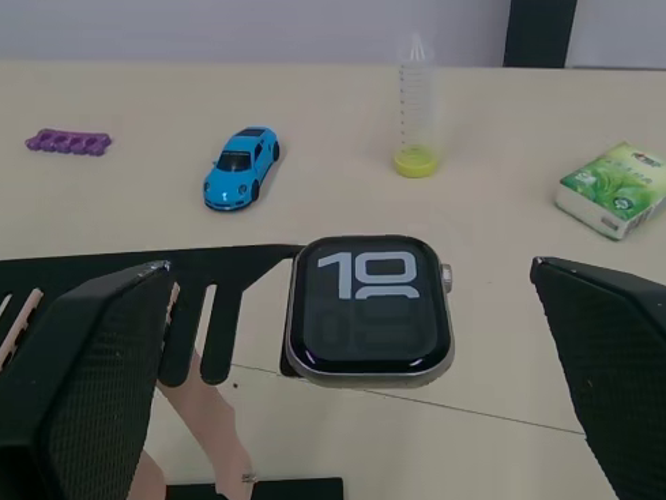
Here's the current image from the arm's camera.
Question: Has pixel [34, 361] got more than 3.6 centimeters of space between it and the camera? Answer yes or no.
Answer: yes

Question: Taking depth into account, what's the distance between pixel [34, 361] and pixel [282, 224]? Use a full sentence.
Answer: A straight line from pixel [34, 361] to pixel [282, 224] would be 36.7 centimeters long.

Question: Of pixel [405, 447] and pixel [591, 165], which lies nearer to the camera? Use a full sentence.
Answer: Out of pixel [405, 447] and pixel [591, 165], closest to the camera is pixel [405, 447].

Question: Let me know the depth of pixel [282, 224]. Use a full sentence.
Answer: The distance between the lens and pixel [282, 224] is 42.8 centimeters.

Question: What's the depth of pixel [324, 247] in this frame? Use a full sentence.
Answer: The camera's distance to pixel [324, 247] comes out to 13.1 centimeters.

